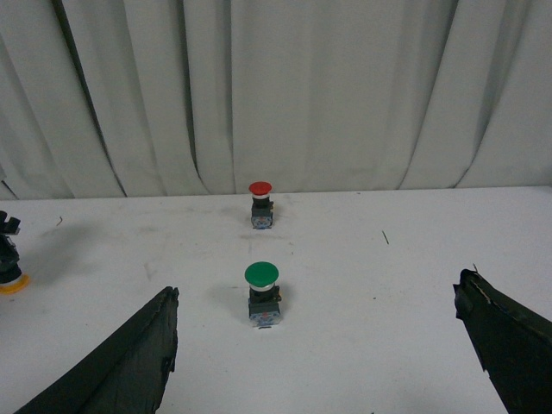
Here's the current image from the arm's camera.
**Question:** The green button at x=261, y=273 — how wide is it in reality?
**Answer:** approx. 3.9 cm

**Question:** closer one? the green button at x=261, y=273 / the red button at x=261, y=187
**Answer:** the green button

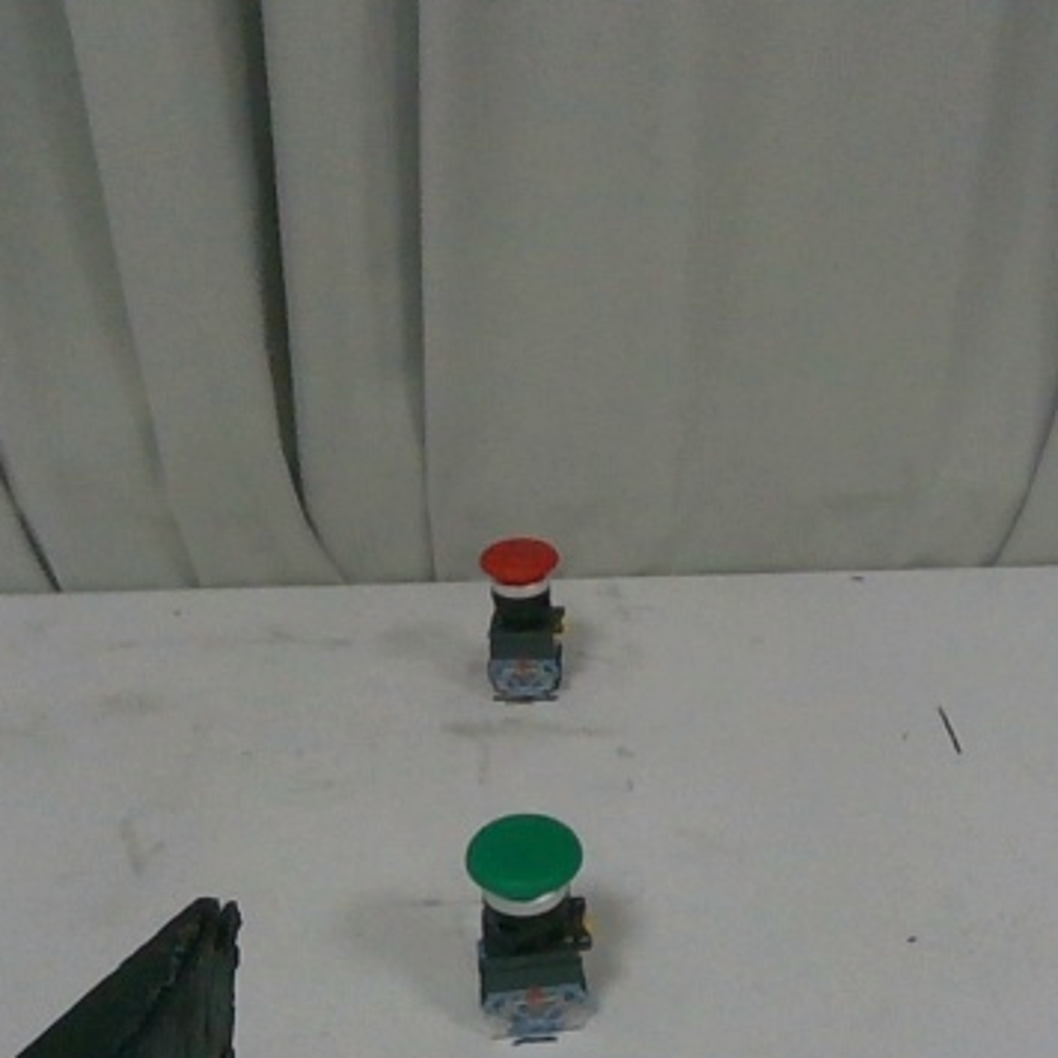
**Question:** closer one? the red button at x=518, y=563 / the green button at x=524, y=854
**Answer:** the green button

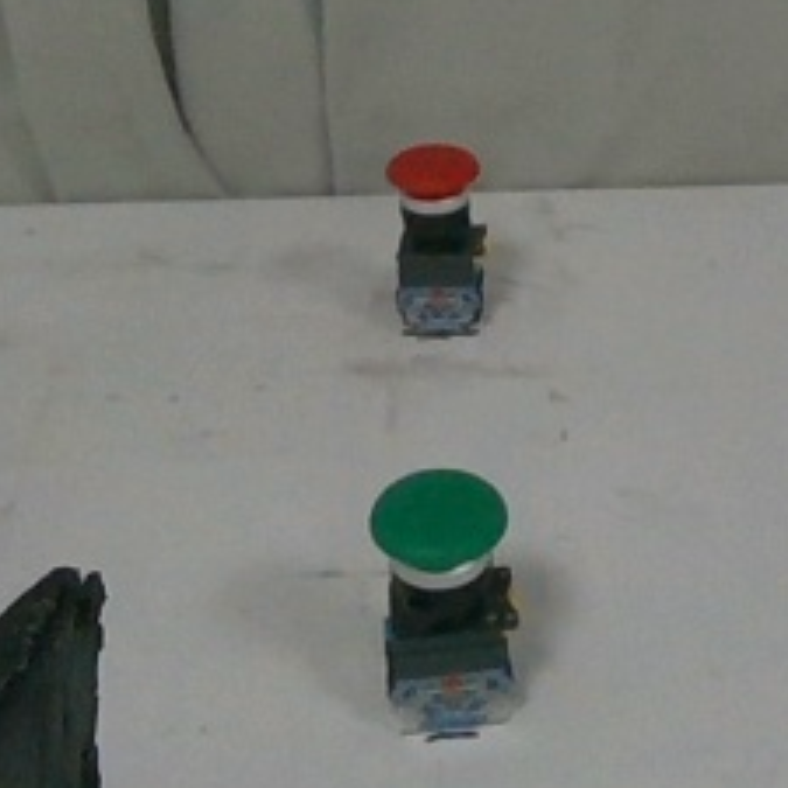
**Question:** closer one? the green button at x=439, y=516 / the red button at x=422, y=173
**Answer:** the green button

